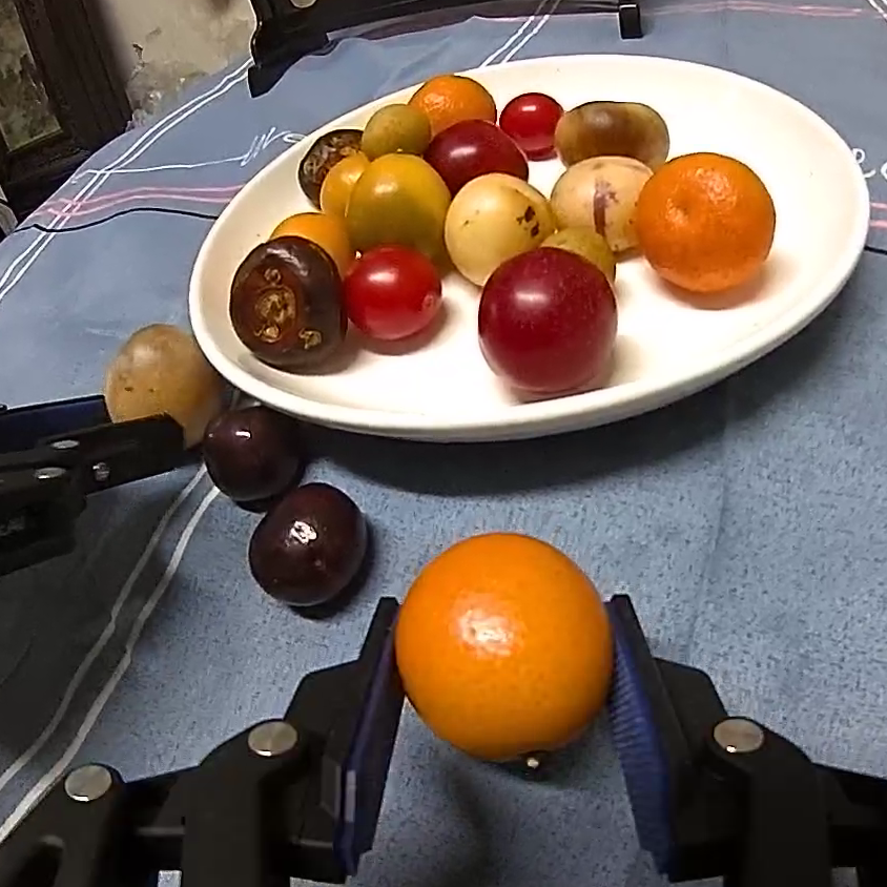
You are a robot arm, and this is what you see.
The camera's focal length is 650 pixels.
On the image's horizontal axis, does the orange at (502, 631) fall left or right of the dark stand at (286, 34)? -> right
Assess: is the orange at (502, 631) too wide for a finger spread of 0.02 m? Write 1 for yes and 0 for no. -> 1
The orange at (502, 631) is staying where it is; to get the dark stand at (286, 34) there, must it go farther from the camera or closer to it? -> closer
The dark stand at (286, 34) remains still. In the picture, must the orange at (502, 631) travel down or up to get to it? -> up
